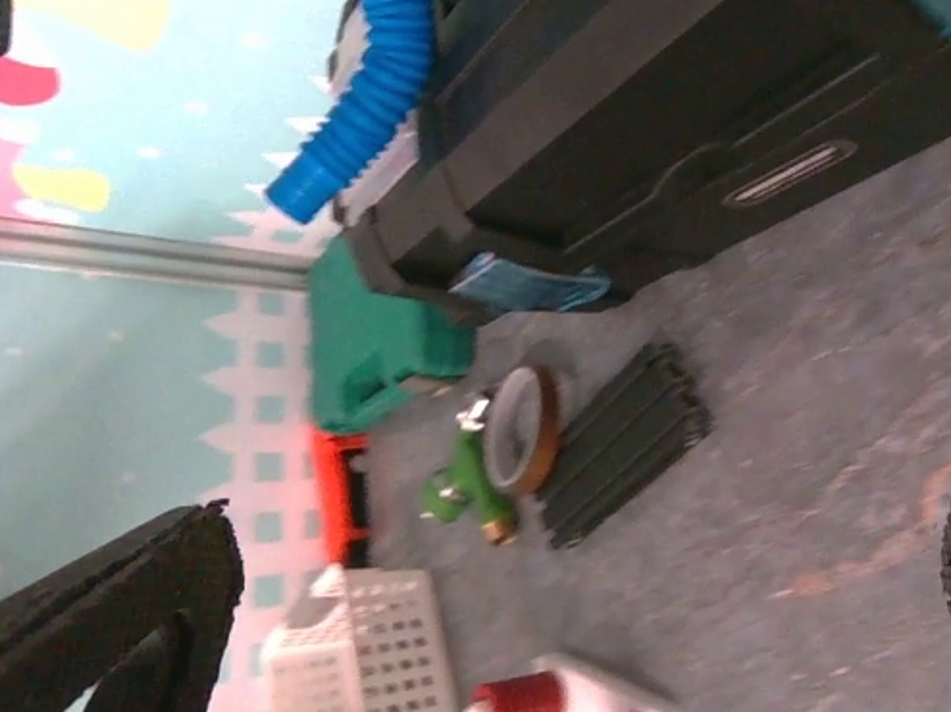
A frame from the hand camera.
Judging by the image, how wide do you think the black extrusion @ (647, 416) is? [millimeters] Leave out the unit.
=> 61
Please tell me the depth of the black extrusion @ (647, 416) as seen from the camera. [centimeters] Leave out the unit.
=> 42.9
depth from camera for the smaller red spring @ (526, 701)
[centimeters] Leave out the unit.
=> 44.9
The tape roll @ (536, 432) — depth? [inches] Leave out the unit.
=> 19.1
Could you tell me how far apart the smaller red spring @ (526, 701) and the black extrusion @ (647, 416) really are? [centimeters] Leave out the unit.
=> 19.2
